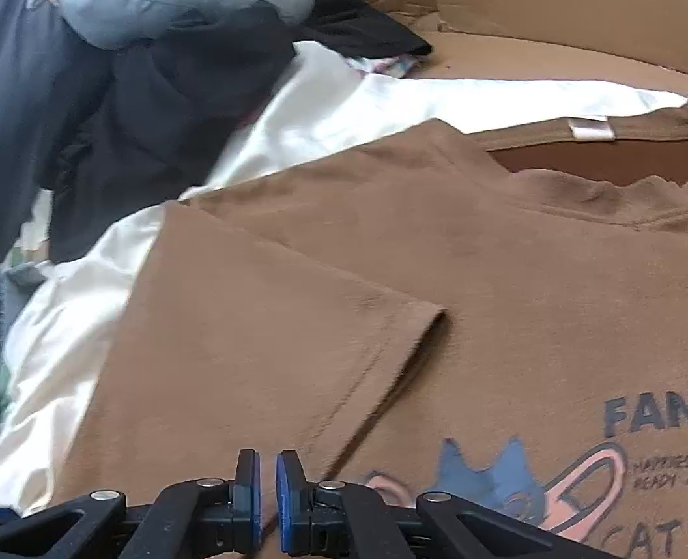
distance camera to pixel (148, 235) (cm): 31.7
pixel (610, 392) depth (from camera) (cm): 16.1
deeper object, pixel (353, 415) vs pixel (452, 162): pixel (452, 162)
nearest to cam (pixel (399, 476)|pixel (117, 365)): pixel (399, 476)
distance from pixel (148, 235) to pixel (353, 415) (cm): 20.8
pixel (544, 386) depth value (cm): 17.3
